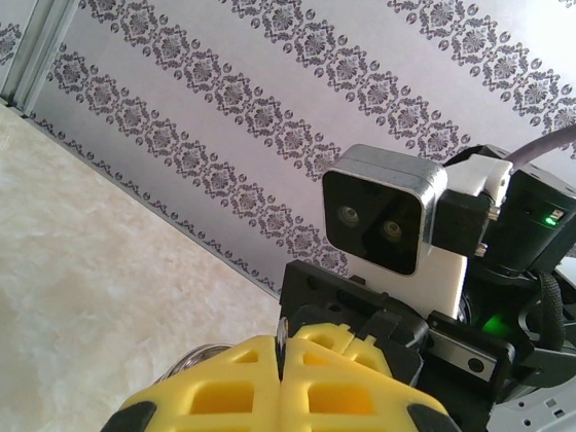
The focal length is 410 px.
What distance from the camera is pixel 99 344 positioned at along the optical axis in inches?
15.37

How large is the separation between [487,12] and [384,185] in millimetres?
550

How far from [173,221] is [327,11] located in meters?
0.43

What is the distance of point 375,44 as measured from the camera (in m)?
0.58

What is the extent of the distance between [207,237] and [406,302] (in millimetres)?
588

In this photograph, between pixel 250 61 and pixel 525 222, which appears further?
pixel 250 61

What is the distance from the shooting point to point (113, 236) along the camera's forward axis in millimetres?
524

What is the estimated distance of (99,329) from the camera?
403 millimetres

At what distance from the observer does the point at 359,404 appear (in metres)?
0.07

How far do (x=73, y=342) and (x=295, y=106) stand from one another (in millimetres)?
440

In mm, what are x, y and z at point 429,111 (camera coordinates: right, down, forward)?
(212, -157, 610)

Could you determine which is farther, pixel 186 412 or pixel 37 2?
pixel 37 2

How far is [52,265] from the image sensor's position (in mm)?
426

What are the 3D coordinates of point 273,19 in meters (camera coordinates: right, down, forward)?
(-0.022, -0.289, 0.588)

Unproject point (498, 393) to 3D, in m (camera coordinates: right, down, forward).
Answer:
(0.082, 0.069, 0.159)

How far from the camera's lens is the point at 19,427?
29.6cm

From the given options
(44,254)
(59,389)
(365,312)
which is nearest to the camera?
(365,312)

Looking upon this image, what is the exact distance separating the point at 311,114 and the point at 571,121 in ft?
1.25

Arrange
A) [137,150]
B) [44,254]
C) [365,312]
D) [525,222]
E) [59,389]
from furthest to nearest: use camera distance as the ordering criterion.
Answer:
[137,150]
[44,254]
[59,389]
[525,222]
[365,312]

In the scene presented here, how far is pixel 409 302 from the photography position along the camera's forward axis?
0.565 ft

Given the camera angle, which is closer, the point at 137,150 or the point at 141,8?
the point at 141,8

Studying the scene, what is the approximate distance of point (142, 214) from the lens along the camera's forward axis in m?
0.60

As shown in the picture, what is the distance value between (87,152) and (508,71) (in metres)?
0.68
